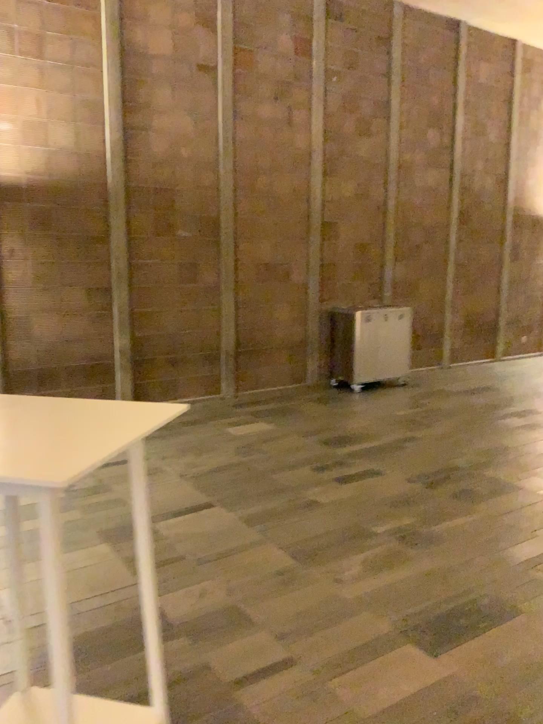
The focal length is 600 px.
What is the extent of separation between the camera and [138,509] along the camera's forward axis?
1.59 meters

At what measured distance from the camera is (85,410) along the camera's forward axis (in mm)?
1550

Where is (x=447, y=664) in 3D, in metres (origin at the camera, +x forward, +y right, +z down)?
(2.35, 0.68, 1.19)

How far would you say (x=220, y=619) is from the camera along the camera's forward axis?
2.63 m

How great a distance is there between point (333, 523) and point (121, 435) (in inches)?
99.8

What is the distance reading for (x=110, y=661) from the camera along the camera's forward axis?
2.35m

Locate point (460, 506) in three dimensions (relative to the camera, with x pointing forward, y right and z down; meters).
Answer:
(3.91, 1.23, 0.95)

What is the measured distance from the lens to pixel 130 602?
2783mm

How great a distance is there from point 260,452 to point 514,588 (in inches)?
95.6

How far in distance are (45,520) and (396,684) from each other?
1.66 m

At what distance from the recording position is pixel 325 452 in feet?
16.2

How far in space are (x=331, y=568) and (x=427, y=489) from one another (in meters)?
1.35

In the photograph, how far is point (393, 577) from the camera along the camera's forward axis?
9.88ft

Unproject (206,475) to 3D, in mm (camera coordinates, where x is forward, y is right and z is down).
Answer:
(4434, -490, 853)

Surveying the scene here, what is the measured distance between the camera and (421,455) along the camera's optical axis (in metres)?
4.84

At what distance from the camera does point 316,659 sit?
2377mm

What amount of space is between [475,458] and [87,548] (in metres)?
3.04

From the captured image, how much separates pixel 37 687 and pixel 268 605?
45.8 inches
